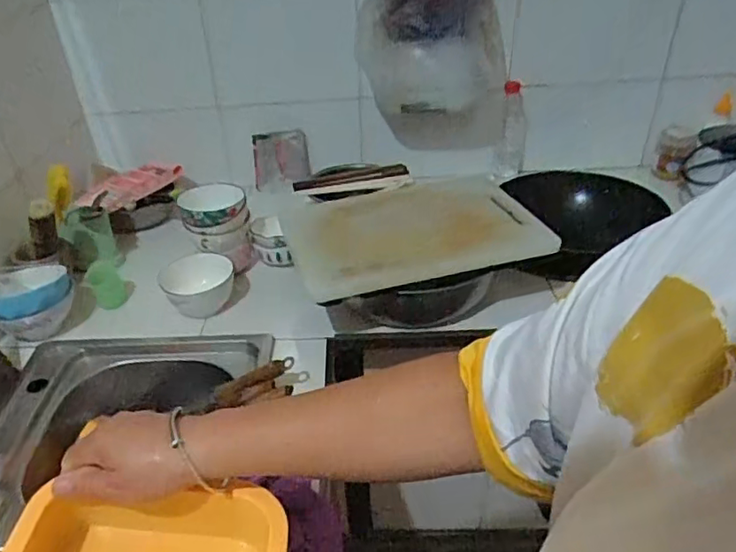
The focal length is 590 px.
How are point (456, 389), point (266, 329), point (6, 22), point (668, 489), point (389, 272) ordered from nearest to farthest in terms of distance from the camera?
point (668, 489) → point (456, 389) → point (389, 272) → point (266, 329) → point (6, 22)

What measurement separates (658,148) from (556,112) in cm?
23.3

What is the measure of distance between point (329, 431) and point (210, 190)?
727 mm

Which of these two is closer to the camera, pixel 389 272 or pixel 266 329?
pixel 389 272

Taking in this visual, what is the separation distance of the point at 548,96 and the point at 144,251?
3.076ft

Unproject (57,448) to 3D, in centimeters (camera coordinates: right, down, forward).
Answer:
(-48.7, 27.0, 88.1)

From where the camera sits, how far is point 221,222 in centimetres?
103.2

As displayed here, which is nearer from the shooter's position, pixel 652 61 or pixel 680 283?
pixel 680 283

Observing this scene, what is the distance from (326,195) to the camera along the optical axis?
1237 mm

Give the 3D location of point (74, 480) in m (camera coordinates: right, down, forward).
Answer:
(-0.219, 0.153, 0.422)

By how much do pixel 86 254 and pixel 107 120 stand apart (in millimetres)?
479

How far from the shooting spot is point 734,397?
0.752 ft

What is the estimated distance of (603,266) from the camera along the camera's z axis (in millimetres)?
343

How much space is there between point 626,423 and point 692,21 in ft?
3.642

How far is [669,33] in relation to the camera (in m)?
1.179

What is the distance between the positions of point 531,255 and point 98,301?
2.458ft

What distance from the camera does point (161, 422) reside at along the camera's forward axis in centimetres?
44.5

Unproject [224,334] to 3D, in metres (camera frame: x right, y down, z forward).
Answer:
(-0.239, 0.098, 0.955)

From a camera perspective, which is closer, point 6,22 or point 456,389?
point 456,389

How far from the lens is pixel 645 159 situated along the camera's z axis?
1362 mm

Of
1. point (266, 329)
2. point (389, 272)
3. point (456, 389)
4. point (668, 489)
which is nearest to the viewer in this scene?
point (668, 489)

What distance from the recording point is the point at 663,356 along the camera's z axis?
0.266 meters

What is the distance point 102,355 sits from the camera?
94.0cm
